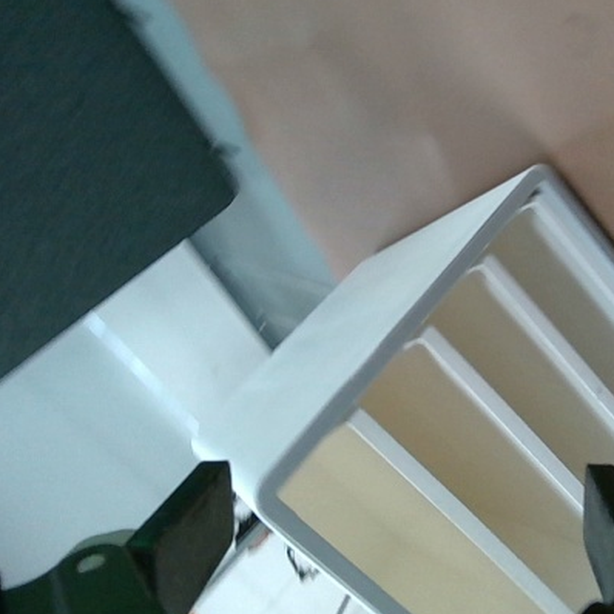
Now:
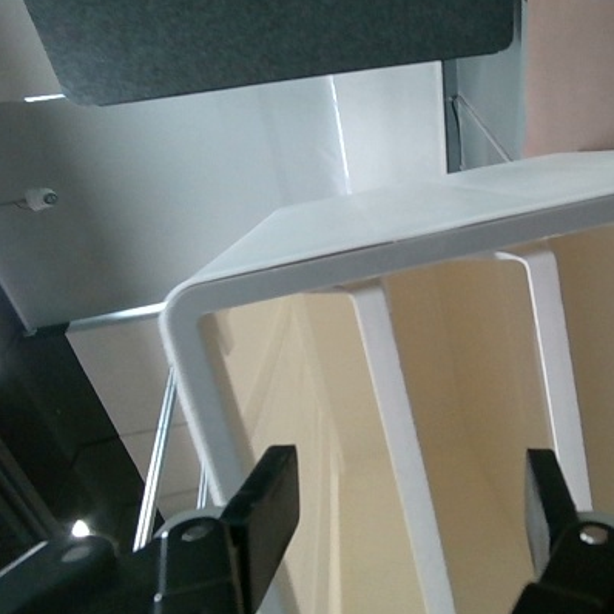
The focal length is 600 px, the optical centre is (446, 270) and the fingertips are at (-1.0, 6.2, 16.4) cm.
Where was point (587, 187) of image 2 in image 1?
[422, 280]
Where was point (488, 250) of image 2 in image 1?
[400, 348]
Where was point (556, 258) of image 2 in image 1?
[434, 327]
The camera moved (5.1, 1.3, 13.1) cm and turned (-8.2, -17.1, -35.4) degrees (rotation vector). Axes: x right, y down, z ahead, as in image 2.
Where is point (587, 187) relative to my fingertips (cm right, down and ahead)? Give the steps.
In image 1: (422, 280)
Lens distortion: small
Corrected for the turn = (422, 280) rotated by (8.2, 17.1, 35.4) degrees = (619, 237)
Disparity in y = 237 − 187 = 50 px
Pixels from centre = 237 − 270 = -33 px
Depth = (focal length × move down − pixels from centre × move ahead) ÷ disparity = (600 × 1.3 − (-33) × 13.1) ÷ 50 = (780 − (-432.3)) ÷ 50 = 1212.3 ÷ 50 = 24.2 cm
Right of the camera = (x − centre x) × depth ÷ focal length = (587 − 446) × 24.2 ÷ 600 = 5.7 cm
Down from the camera = (y − centre y) × depth ÷ focal length = (187 − 270) × 24.2 ÷ 600 = -3.3 cm
From the fingertips = (right, down, depth) − fingertips = (5.7, -3.3, 24.2) − (-1.0, 6.2, 16.4) = (6.7, -9.5, 7.8) cm
Would the fingertips close on that exact spot? no
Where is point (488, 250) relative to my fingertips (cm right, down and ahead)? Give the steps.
In image 1: (400, 348)
Lens distortion: small
Corrected for the turn = (400, 348) rotated by (8.2, 17.1, 35.4) degrees = (559, 280)
Disparity in x = 559 − 488 = 71 px
Pixels from centre = 559 − 446 = 113 px
Depth = (focal length × move right − pixels from centre × move ahead) ÷ disparity = (600 × 5.1 − 113 × 13.1) ÷ 71 = (3060 − 1480.3) ÷ 71 = 1579.7 ÷ 71 = 22.2 cm
Right of the camera = (x − centre x) × depth ÷ focal length = (488 − 446) × 22.2 ÷ 600 = 1.6 cm
Down from the camera = (y − centre y) × depth ÷ focal length = (250 − 270) × 22.2 ÷ 600 = -0.7 cm
From the fingertips = (right, down, depth) − fingertips = (1.6, -0.7, 22.2) − (-1.0, 6.2, 16.4) = (2.6, -6.9, 5.8) cm
Would the fingertips close on that exact spot? no
